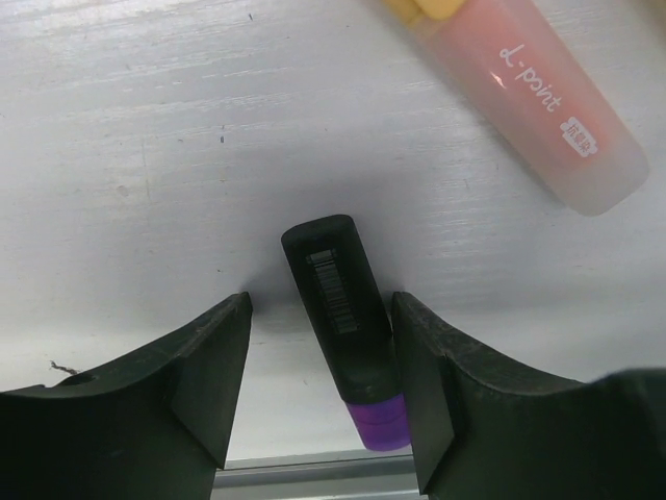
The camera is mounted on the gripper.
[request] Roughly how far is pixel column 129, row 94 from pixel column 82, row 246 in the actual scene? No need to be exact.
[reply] 57 mm
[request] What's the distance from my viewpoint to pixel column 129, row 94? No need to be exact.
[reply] 111 mm
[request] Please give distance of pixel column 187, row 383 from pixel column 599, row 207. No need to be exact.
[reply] 119 mm
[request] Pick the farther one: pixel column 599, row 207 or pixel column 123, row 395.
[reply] pixel column 599, row 207
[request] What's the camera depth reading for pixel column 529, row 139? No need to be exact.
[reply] 106 mm
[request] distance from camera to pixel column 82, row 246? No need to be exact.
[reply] 137 mm
